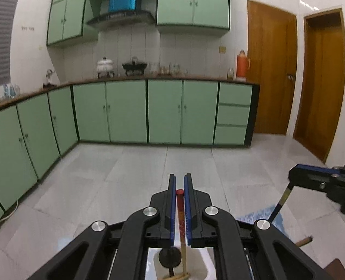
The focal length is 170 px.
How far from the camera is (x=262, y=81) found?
2006 millimetres

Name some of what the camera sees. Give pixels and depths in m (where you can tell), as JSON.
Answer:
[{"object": "white utensil holder", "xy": [198, 277]}, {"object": "red-tipped wooden chopstick", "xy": [180, 211]}, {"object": "black spoon", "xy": [169, 256], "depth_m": 0.201}]

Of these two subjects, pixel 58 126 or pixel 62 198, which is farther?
pixel 58 126

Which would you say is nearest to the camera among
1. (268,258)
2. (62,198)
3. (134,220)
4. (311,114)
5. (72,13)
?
(268,258)

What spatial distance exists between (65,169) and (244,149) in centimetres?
197.9

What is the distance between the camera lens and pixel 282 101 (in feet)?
6.911

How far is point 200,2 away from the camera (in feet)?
4.218

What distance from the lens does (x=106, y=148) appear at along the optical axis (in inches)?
72.63

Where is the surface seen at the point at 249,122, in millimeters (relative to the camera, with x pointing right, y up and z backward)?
(851, 187, -1708)

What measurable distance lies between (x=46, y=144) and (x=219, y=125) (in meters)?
1.792

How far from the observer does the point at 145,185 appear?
1.290 metres

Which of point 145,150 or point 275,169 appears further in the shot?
point 145,150

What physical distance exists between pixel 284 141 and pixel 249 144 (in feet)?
2.558

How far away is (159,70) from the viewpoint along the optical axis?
65.81 inches

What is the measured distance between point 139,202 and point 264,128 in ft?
6.963

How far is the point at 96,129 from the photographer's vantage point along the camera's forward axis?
1.840m

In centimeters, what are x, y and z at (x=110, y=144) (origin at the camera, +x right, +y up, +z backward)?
(-75.9, -5.6, -193.9)

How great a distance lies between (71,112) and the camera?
5.572ft
